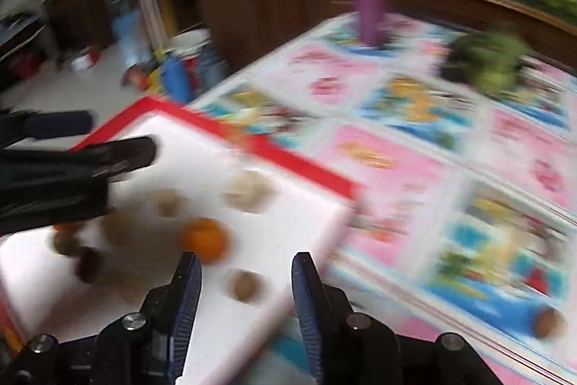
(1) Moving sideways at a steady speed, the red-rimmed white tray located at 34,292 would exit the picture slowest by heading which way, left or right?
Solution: right
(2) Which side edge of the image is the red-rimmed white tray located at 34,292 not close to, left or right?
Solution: right
